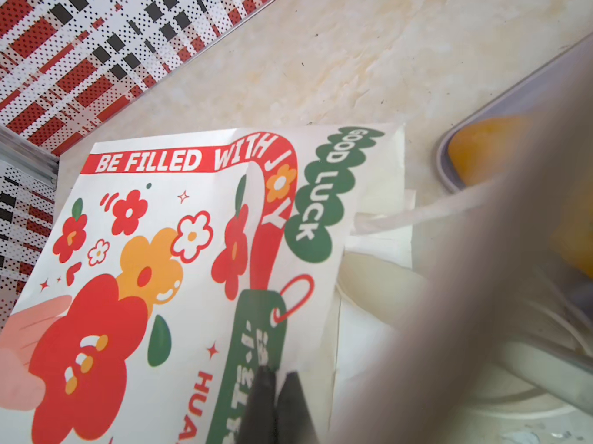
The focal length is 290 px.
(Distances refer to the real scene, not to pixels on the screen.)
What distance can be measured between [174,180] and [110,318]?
3.75 inches

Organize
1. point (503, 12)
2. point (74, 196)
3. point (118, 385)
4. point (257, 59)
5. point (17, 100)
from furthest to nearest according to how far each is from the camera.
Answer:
point (17, 100)
point (257, 59)
point (503, 12)
point (74, 196)
point (118, 385)

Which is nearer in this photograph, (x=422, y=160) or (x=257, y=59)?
(x=422, y=160)

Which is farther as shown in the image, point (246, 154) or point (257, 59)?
point (257, 59)

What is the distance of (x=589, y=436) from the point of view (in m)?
0.173

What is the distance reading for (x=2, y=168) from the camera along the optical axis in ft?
1.512

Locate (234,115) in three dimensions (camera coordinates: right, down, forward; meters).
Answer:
(-0.084, -0.134, 0.381)

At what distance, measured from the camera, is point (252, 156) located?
0.155 meters

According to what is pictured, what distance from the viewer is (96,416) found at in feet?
0.516

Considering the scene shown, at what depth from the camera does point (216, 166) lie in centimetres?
19.2

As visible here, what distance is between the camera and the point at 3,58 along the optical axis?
40.2 centimetres

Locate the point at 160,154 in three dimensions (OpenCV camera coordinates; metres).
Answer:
(-0.113, -0.052, 0.232)

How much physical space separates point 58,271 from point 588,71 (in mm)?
444

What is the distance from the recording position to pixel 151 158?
23.4cm

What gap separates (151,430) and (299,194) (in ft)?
0.454

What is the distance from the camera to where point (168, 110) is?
0.440m

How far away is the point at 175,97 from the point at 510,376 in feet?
1.629

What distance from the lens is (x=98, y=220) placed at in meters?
0.220

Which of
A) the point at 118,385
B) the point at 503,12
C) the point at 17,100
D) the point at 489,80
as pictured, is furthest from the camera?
the point at 17,100

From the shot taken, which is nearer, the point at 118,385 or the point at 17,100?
the point at 118,385

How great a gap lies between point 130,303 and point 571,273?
0.918ft

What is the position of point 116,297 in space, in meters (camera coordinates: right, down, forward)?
(-0.118, 0.046, 0.182)

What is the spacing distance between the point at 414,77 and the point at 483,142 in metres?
0.116
